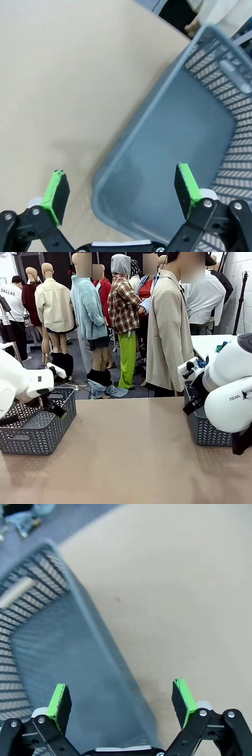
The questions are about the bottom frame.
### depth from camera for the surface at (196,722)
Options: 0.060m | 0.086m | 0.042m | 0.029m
0.086m

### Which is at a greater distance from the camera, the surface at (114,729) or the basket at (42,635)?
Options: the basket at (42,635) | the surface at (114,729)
the basket at (42,635)

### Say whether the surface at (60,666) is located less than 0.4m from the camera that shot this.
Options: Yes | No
Yes

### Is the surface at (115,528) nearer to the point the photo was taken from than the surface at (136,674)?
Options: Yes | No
No

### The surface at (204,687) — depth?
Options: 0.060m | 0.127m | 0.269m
0.269m

